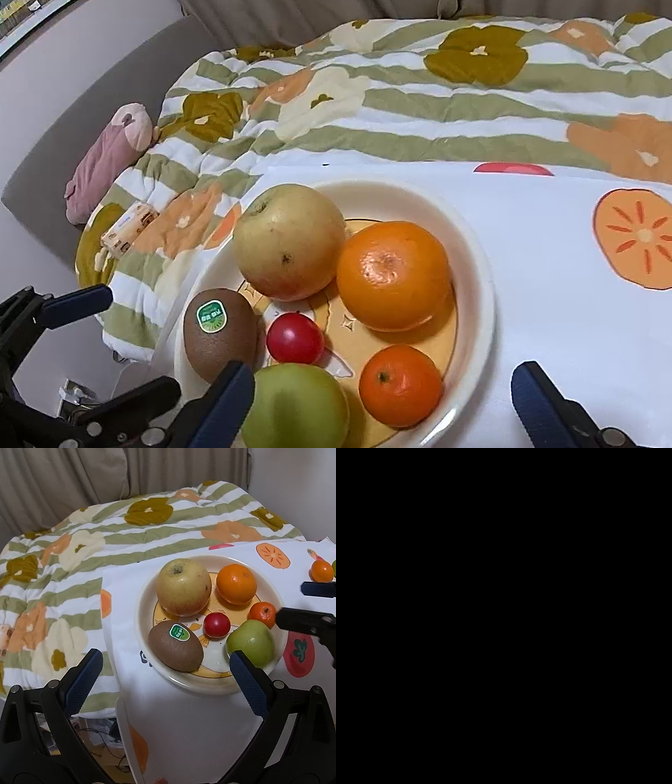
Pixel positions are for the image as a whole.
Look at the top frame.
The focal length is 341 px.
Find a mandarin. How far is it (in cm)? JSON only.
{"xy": [402, 384], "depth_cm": 13.8}
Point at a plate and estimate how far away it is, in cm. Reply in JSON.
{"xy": [481, 293], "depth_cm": 15.4}
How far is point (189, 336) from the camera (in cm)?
18.1
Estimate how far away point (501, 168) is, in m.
0.254
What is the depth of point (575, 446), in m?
0.065
